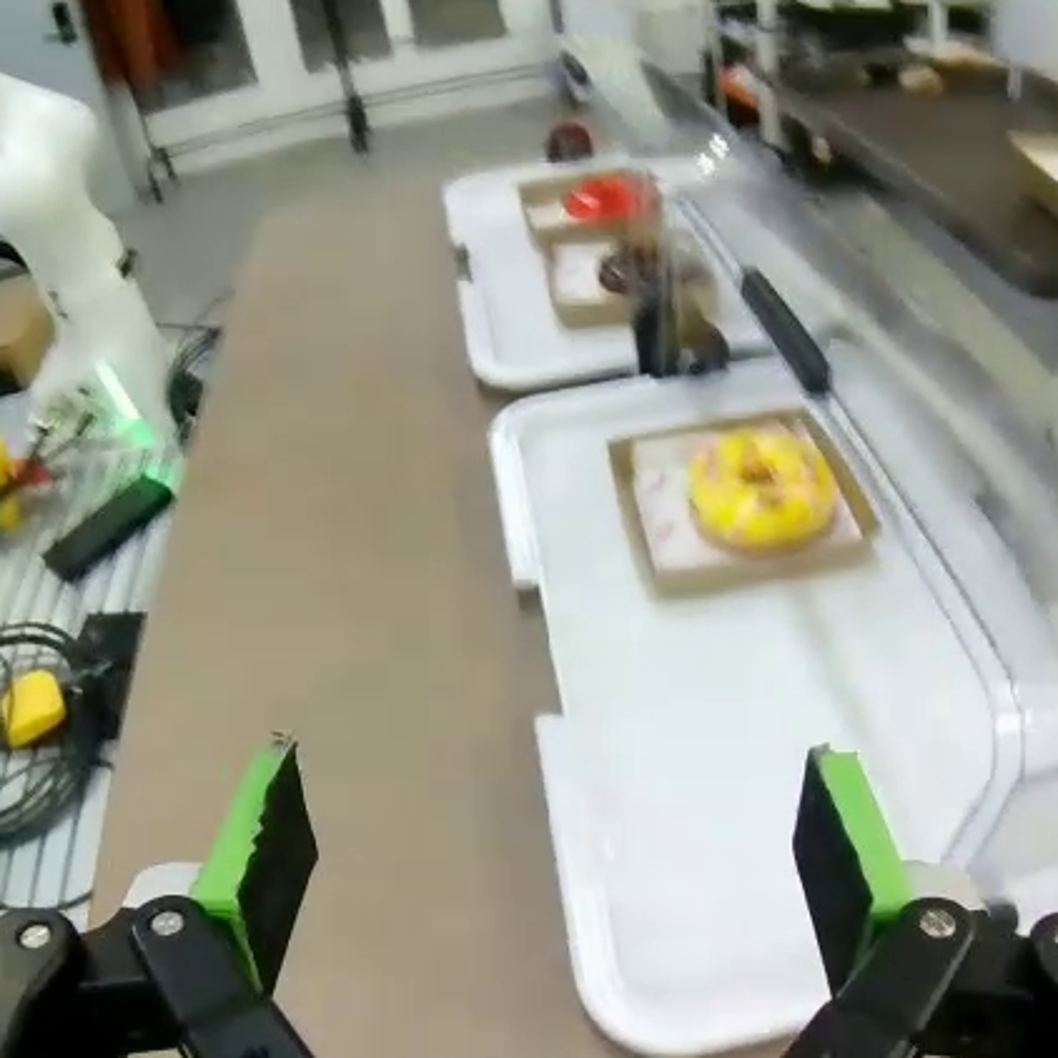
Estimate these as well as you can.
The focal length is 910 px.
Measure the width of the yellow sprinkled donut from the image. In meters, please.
0.090 m.
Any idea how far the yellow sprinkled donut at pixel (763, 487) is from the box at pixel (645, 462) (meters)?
0.093 m.
